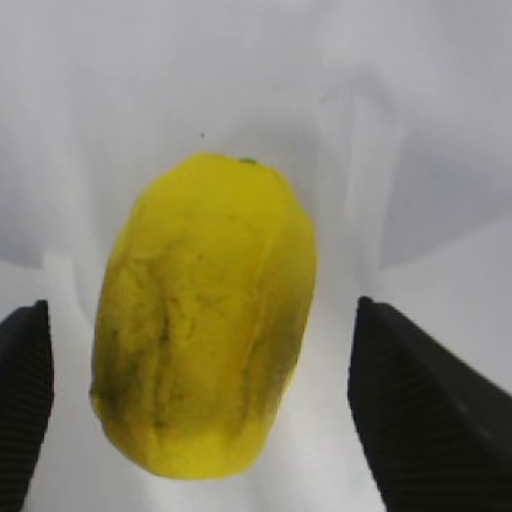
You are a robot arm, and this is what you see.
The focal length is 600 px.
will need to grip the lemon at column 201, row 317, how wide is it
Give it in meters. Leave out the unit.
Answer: 0.04
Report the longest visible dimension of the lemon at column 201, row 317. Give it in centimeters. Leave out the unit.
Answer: 6
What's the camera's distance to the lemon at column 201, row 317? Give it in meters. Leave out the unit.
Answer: 0.11
